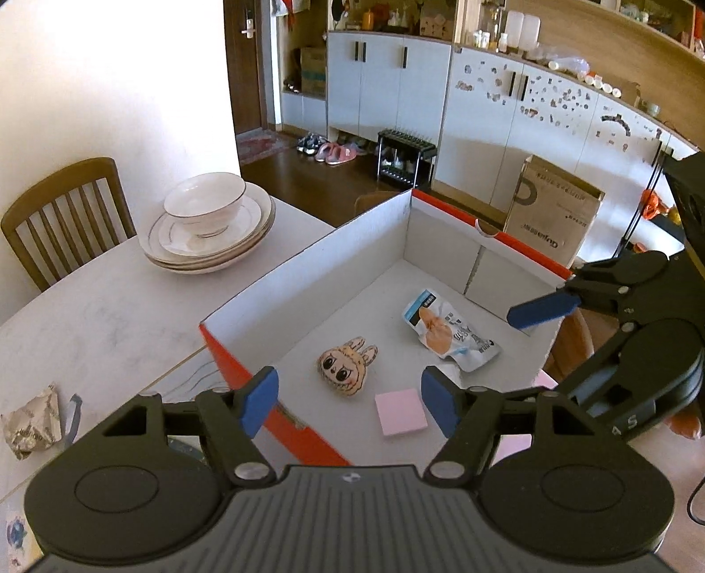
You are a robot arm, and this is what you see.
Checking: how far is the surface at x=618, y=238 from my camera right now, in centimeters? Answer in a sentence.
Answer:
The surface at x=618, y=238 lies at roughly 129.6 cm from the camera.
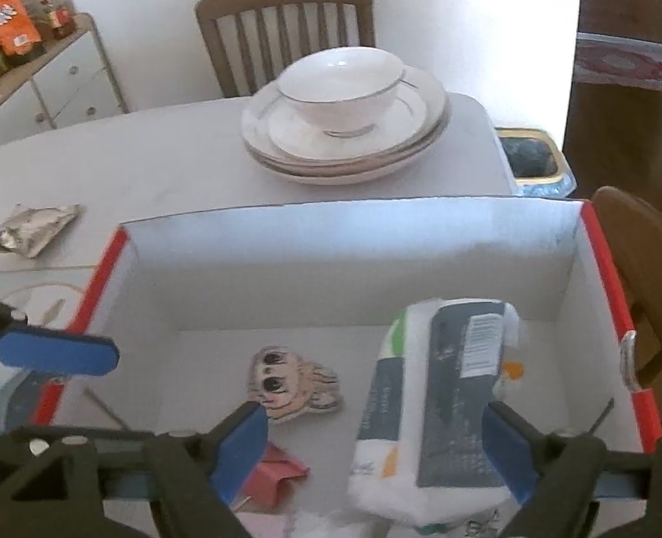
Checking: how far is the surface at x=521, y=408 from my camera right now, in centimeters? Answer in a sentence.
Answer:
The surface at x=521, y=408 lies at roughly 26.9 cm from the camera.
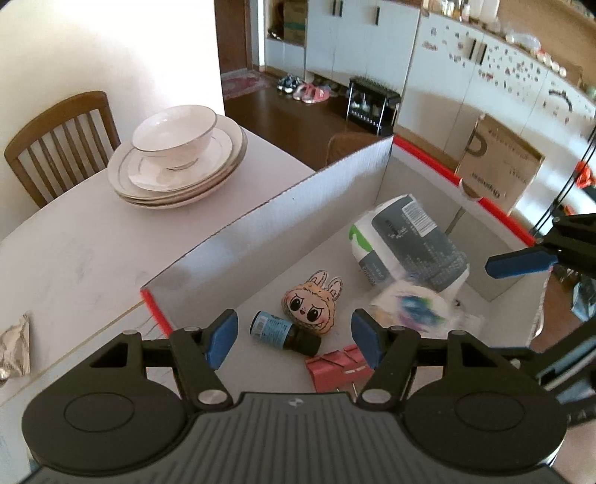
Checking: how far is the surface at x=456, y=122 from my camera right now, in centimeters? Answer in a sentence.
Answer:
The surface at x=456, y=122 lies at roughly 137.6 cm from the camera.
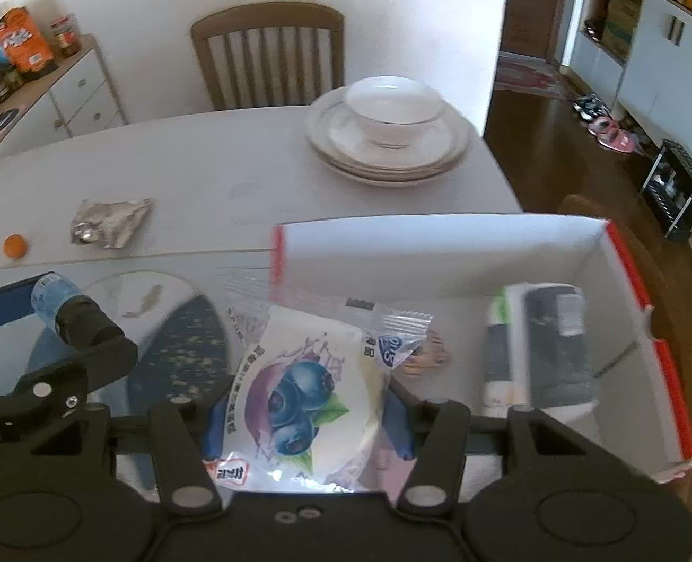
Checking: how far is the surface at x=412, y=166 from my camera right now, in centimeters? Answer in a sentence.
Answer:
The surface at x=412, y=166 lies at roughly 42.3 cm from the camera.
